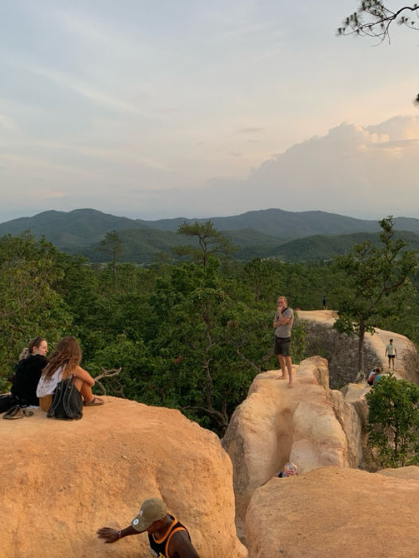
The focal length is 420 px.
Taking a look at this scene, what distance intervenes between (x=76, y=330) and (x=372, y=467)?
50.0 feet

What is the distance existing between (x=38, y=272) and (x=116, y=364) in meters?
5.17

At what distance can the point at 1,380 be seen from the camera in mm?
10047

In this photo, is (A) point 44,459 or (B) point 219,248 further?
(B) point 219,248

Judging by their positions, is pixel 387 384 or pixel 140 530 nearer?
pixel 140 530

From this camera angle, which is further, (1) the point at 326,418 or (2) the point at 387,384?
(2) the point at 387,384

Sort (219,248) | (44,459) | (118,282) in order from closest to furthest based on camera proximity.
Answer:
(44,459)
(219,248)
(118,282)

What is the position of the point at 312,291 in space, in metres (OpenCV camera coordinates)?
(13.33, 1.58, 54.01)

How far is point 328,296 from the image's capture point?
51270 mm

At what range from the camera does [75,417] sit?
689cm

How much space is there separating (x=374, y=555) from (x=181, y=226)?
139ft

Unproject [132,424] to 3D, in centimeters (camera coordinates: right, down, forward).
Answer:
(-127, 242, 704)

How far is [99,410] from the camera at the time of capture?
761cm

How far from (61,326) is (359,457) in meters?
13.5

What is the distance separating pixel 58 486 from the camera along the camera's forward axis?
5.62m

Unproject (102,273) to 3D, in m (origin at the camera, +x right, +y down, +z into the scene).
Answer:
(-16.04, -0.79, 63.69)

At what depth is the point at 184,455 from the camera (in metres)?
6.57

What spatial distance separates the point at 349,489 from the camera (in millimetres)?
6668

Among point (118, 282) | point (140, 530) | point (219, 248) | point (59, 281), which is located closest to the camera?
point (140, 530)

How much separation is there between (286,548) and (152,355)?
13847 millimetres

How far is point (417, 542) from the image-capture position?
4928 mm

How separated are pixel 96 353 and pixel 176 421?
10717 millimetres

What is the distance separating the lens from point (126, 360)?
55.6 feet
